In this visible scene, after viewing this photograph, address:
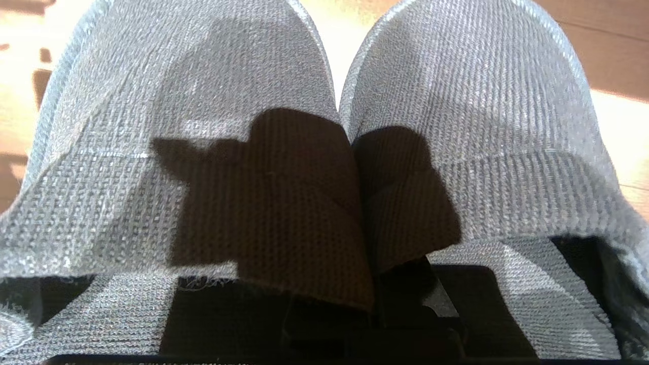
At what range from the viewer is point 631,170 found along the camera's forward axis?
0.475 metres

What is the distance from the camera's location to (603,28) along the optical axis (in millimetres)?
422

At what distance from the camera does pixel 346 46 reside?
42.6 cm

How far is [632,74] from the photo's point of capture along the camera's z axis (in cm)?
43.6

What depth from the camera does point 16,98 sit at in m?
0.440

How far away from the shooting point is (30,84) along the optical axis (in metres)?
0.435

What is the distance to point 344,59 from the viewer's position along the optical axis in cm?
42.8

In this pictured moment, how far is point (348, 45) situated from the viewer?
1.395 ft

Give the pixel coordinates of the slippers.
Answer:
[324,151]
